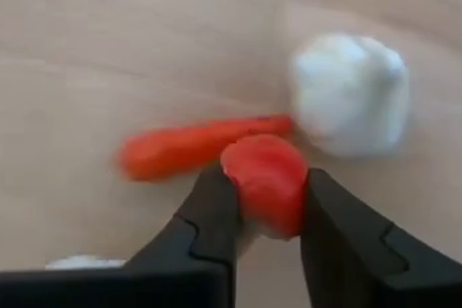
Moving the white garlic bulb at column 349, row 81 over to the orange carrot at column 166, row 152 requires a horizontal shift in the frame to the left.
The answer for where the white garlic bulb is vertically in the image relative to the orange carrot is up.
